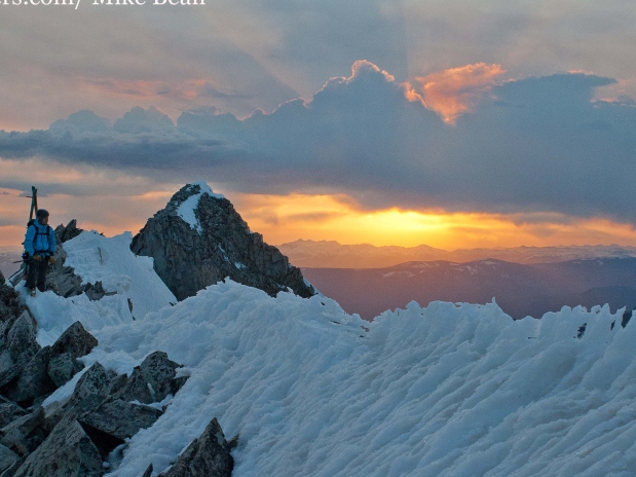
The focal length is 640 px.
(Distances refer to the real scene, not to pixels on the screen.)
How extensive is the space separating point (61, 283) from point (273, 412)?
27256 millimetres

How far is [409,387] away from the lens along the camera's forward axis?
27.4 feet

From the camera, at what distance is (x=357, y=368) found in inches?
378

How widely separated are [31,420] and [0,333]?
6.30 m

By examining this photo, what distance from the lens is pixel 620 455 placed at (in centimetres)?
542

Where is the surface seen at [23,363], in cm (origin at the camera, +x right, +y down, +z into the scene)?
(-685, 290, 1447)

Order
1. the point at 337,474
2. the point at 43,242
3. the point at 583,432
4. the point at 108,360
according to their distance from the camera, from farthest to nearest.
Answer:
the point at 43,242 → the point at 108,360 → the point at 337,474 → the point at 583,432

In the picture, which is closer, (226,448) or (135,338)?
(226,448)

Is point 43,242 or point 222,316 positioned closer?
point 222,316

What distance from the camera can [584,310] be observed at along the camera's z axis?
7999 millimetres

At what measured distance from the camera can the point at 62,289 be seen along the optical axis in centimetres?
3239

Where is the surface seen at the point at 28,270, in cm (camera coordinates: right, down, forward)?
(-1032, 116, 2226)

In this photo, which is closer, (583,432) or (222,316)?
(583,432)

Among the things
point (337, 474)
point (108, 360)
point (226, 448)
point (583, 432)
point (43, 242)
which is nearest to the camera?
point (583, 432)

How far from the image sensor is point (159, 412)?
10.5m

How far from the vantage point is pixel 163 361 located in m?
11.6

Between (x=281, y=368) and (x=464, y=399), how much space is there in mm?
3867

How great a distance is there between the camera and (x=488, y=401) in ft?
22.9

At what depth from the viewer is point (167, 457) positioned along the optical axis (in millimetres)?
8966

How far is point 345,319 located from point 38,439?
6034 millimetres

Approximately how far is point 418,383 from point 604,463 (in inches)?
121

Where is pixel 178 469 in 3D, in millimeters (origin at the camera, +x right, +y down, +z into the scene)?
(-1762, 2912, 7917)

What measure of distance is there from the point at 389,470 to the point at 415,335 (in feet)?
10.9
